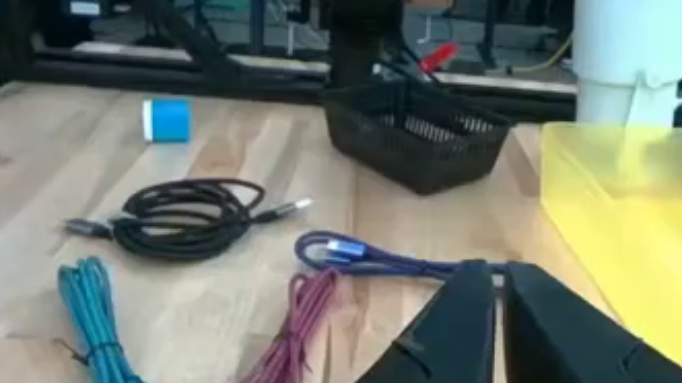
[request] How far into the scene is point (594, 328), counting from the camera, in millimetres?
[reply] 77 millimetres
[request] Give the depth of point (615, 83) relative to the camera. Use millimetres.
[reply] 549 millimetres
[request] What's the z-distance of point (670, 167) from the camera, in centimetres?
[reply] 55.1 centimetres
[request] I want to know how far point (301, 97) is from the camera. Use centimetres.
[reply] 75.2 centimetres
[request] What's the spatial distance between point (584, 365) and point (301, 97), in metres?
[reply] 0.697 metres
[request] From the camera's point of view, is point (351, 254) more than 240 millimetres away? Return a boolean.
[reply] true
